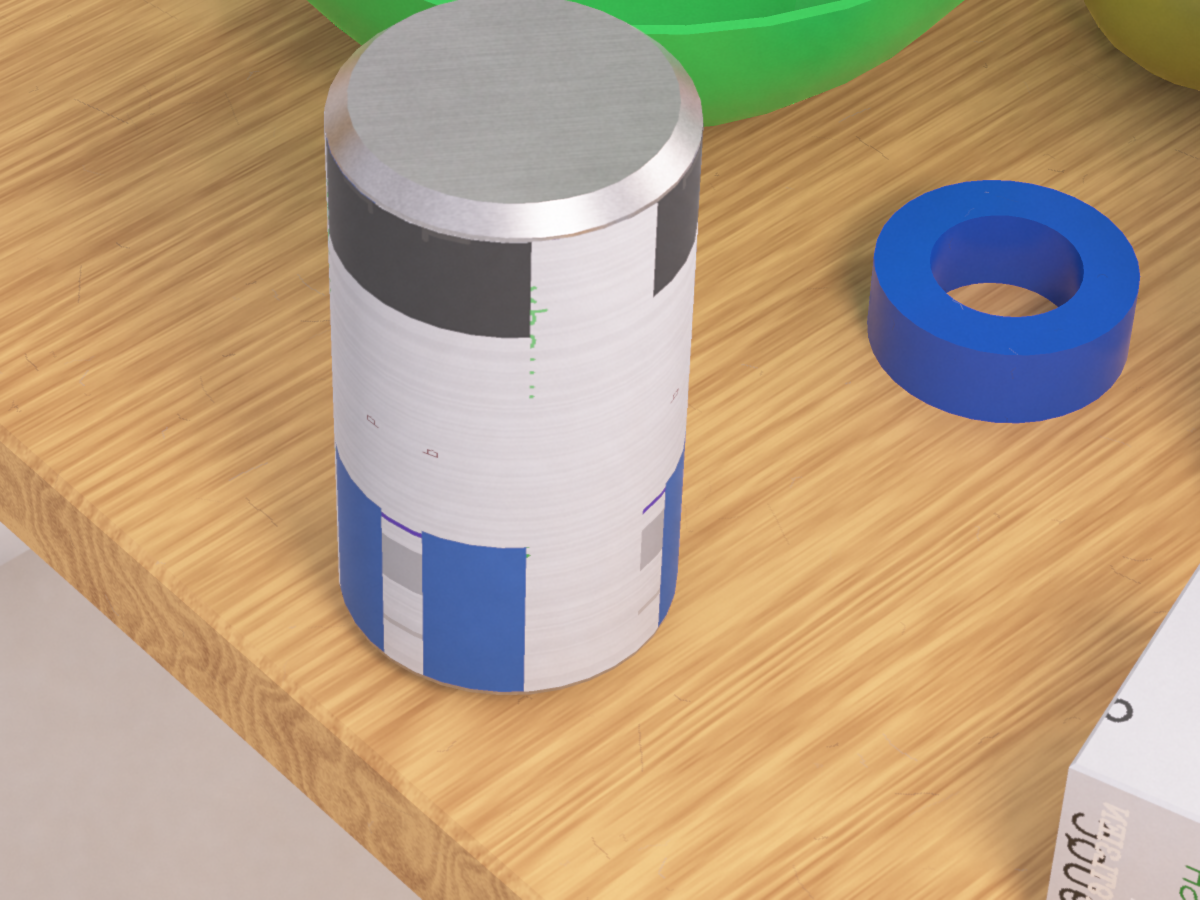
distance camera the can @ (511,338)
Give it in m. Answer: 0.65
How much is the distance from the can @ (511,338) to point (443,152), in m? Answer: 0.03
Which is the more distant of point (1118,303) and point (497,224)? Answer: point (1118,303)
